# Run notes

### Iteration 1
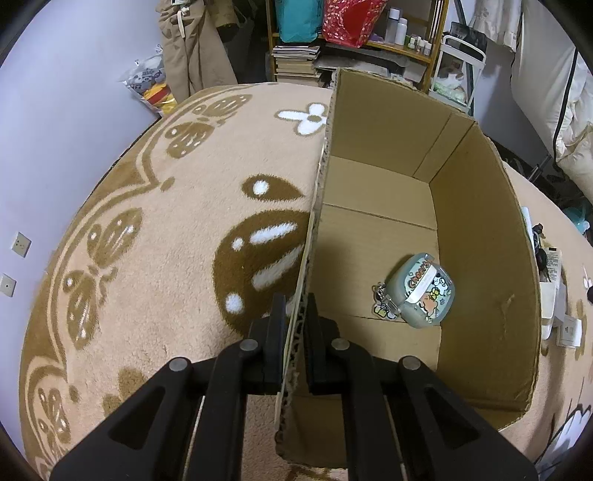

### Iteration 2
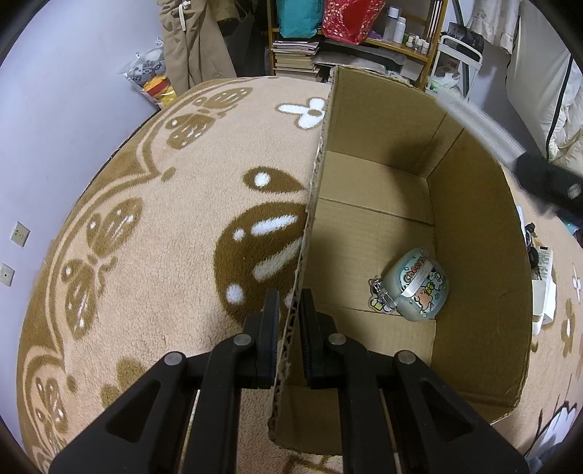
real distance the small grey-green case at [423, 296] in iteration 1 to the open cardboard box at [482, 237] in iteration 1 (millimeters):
69

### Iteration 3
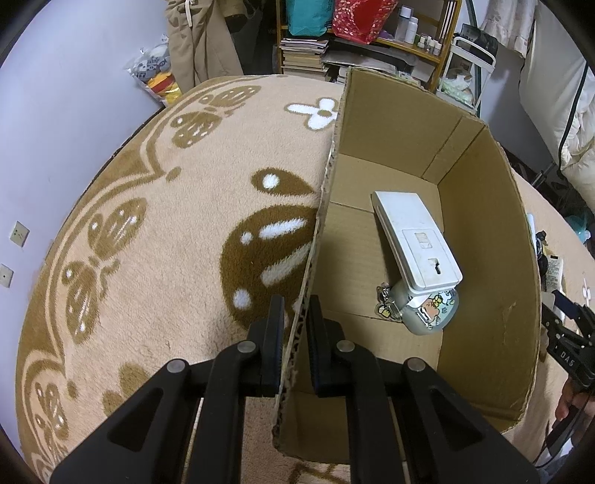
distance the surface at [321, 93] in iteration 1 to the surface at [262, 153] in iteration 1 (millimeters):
207

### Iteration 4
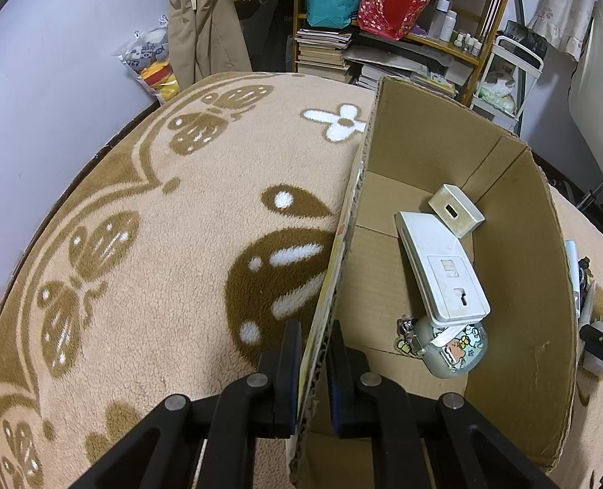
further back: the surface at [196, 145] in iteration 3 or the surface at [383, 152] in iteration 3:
surface at [196, 145] in iteration 3
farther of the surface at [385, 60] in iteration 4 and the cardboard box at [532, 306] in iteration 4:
surface at [385, 60] in iteration 4

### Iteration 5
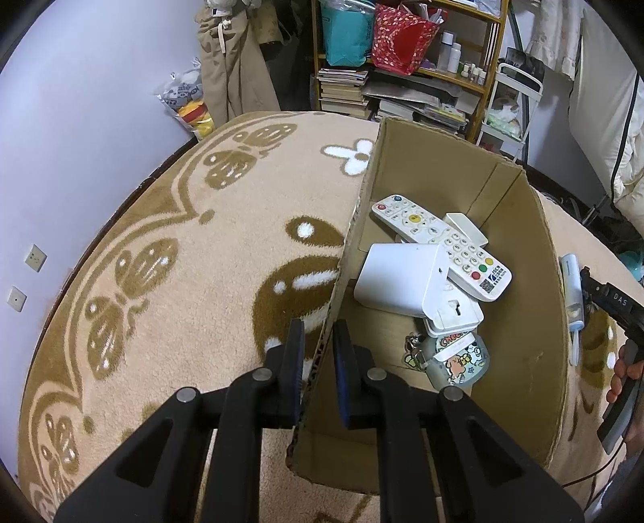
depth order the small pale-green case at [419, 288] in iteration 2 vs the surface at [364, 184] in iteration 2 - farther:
surface at [364, 184] in iteration 2
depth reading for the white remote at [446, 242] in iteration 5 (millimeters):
188
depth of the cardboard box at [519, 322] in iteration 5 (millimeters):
134
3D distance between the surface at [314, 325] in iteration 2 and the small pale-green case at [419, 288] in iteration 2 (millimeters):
115
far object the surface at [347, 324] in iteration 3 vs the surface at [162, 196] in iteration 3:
surface at [162, 196] in iteration 3
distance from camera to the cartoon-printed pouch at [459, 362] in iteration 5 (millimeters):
156
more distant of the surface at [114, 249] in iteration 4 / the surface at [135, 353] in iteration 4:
surface at [114, 249] in iteration 4
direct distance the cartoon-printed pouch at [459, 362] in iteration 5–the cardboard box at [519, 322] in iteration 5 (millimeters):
56
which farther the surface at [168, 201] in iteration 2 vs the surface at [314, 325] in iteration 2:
surface at [168, 201] in iteration 2
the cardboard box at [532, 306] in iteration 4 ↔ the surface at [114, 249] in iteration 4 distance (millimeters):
355
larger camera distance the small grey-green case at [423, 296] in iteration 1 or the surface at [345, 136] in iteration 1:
surface at [345, 136] in iteration 1
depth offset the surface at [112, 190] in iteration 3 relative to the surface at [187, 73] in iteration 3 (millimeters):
-448
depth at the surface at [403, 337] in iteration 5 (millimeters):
193
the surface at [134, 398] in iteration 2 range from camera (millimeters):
43
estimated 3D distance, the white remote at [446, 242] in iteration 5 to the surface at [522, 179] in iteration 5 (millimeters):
99
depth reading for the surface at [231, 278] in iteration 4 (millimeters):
201
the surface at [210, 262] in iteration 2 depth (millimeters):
190
